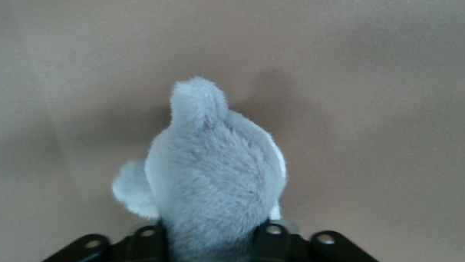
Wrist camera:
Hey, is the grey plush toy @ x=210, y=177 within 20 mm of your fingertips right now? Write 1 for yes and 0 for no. 0
